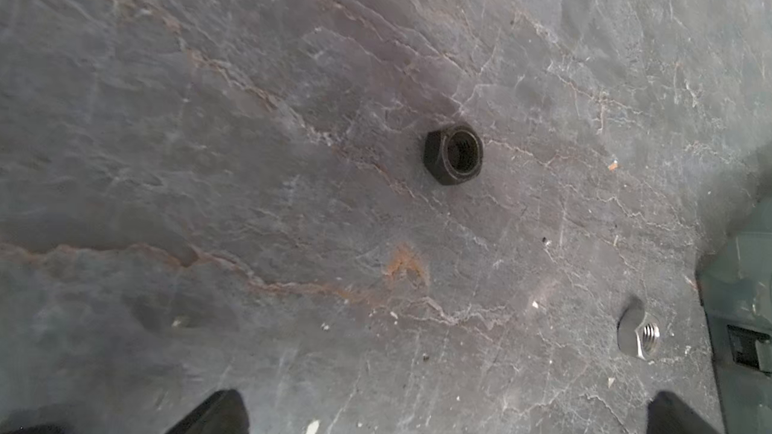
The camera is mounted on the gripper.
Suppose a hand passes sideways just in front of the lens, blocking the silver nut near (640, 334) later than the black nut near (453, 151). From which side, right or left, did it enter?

Left.

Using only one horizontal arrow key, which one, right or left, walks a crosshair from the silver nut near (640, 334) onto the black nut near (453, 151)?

Left.

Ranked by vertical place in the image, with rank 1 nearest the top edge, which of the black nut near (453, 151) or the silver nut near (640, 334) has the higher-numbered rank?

The silver nut.

